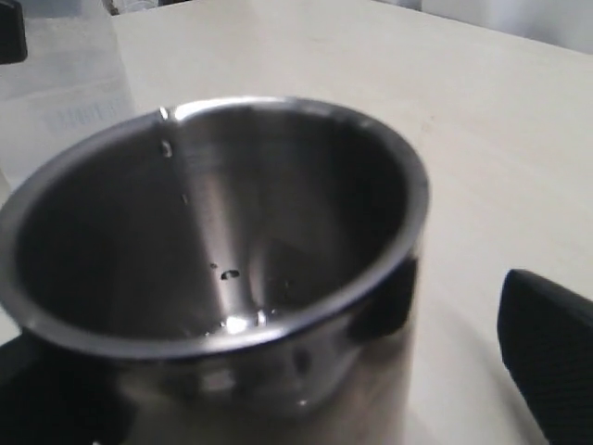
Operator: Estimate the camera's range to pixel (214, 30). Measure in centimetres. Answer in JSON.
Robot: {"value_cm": 47.5}
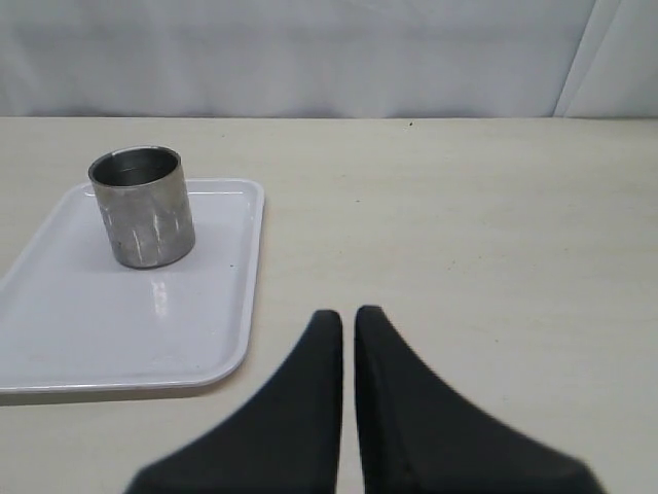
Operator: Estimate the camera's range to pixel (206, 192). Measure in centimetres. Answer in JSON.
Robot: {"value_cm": 54.5}
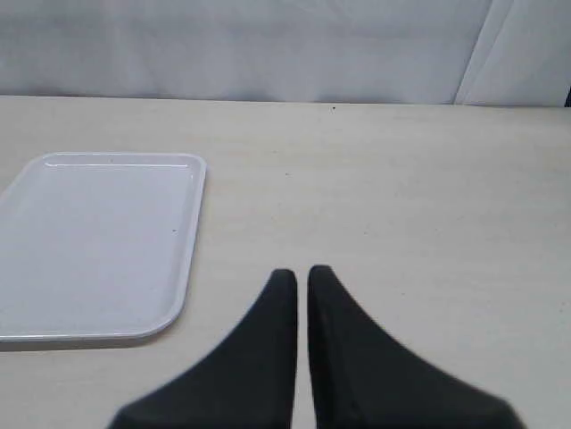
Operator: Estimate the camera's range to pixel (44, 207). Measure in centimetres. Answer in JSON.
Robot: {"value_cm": 45.8}
